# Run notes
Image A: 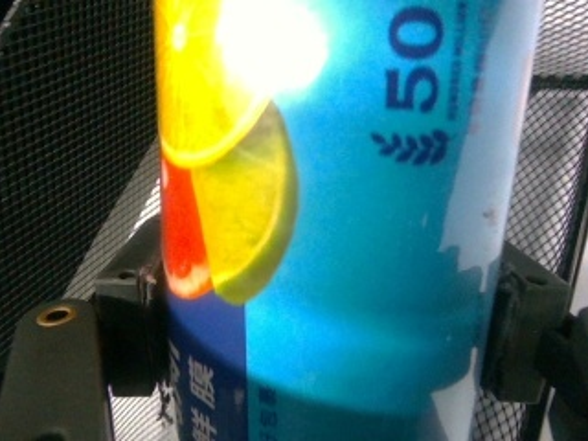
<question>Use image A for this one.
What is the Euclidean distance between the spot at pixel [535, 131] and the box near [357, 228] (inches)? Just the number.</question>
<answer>7.1</answer>
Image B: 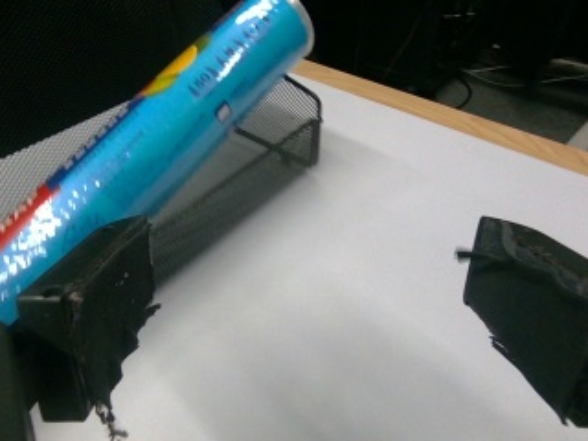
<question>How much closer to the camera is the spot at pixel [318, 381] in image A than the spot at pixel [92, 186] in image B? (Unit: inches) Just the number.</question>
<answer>6.1</answer>
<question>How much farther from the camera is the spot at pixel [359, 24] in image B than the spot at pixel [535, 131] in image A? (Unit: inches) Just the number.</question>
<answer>52.5</answer>
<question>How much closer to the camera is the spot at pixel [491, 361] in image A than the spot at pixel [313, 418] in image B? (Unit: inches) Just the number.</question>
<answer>5.4</answer>
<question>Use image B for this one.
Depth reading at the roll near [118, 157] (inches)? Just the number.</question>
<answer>8.6</answer>
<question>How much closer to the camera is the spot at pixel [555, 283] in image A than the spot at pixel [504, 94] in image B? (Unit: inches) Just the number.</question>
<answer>64.2</answer>
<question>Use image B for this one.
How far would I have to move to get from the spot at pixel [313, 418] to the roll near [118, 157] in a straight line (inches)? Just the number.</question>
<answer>7.0</answer>
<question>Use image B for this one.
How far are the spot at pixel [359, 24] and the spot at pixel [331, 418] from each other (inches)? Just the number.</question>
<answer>62.1</answer>
